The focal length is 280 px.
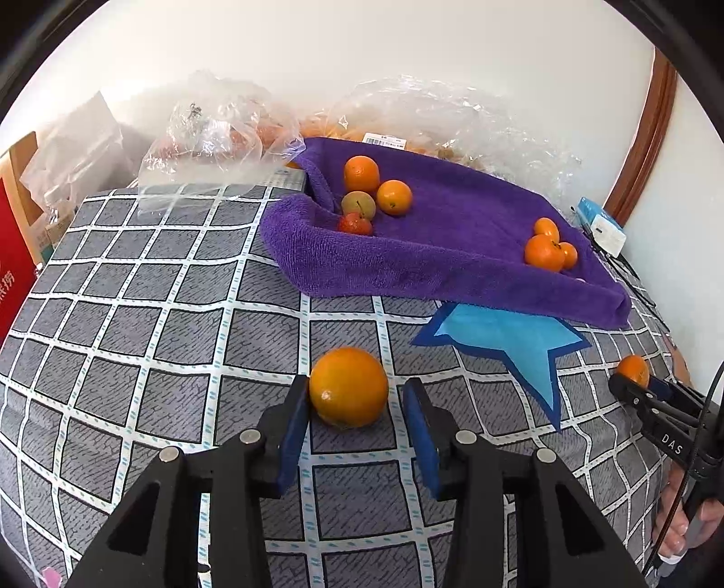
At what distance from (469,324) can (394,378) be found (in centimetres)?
6.9

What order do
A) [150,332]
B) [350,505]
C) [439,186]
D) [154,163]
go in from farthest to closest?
[439,186] → [154,163] → [150,332] → [350,505]

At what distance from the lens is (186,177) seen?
0.674ft

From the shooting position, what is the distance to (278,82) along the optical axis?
311mm

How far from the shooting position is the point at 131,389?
9.9cm

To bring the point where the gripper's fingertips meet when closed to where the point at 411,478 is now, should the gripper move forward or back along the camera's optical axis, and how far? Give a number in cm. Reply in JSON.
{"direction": "back", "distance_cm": 2.9}

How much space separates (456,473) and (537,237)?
0.23m

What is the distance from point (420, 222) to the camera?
0.757 feet

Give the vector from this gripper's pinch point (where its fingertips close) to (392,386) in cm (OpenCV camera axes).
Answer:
(1.7, 0.1, 0.0)

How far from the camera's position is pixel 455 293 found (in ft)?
0.55

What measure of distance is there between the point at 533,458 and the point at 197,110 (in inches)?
15.87

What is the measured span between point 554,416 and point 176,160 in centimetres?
38.1

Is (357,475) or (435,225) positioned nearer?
(357,475)

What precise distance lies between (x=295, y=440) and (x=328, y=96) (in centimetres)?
46.1

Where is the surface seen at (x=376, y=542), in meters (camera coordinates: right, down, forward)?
(0.007, 0.088, 0.080)

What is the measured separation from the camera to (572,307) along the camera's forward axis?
185 millimetres

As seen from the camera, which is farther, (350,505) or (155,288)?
(155,288)

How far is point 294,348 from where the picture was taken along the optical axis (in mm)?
134

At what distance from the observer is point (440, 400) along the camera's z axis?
129 mm

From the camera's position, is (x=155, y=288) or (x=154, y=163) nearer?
(x=155, y=288)

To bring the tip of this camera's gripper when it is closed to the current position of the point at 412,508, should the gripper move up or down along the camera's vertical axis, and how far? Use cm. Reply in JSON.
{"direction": "down", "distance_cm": 4.6}

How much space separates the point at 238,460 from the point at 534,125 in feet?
2.03

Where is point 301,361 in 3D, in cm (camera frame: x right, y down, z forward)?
(-2.7, 2.3, 13.0)

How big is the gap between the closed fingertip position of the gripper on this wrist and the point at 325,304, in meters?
0.05

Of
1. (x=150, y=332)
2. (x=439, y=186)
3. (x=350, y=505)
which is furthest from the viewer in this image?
(x=439, y=186)

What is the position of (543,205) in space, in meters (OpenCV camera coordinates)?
(0.266, -0.154, 0.307)

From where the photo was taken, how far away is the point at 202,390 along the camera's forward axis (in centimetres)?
10.9
